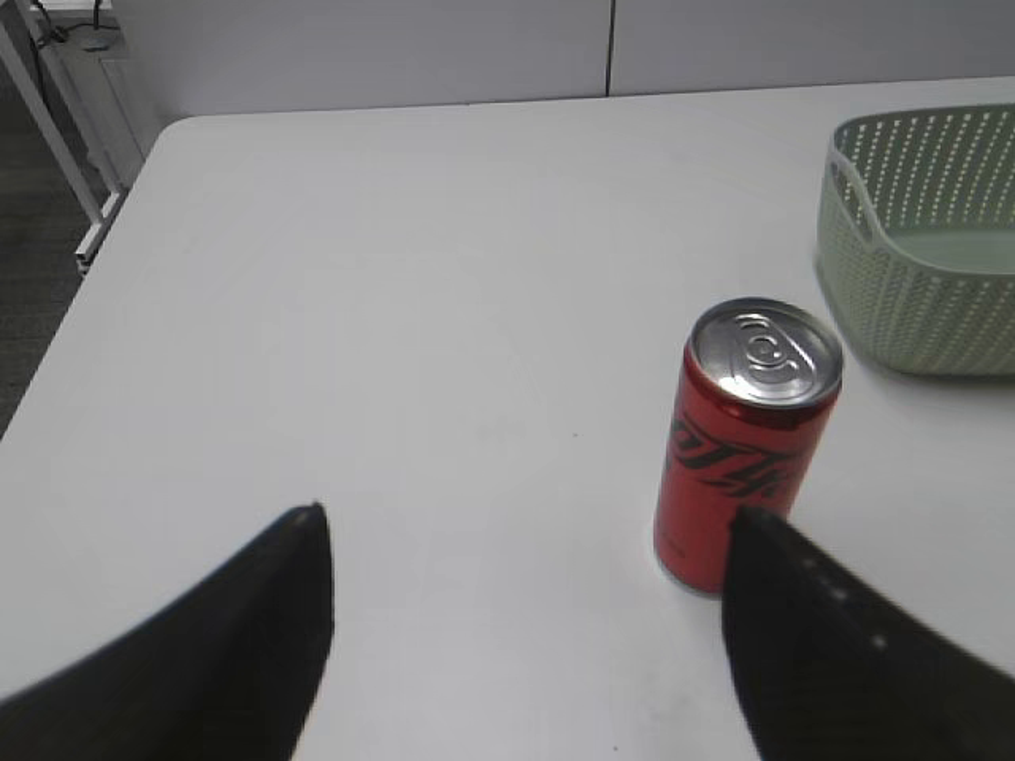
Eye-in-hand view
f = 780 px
The image puts the cola seen at (741, 447) at a depth of 27.8 centimeters.
Width-wise, the cola seen at (741, 447) comes in at 5.2 centimeters.
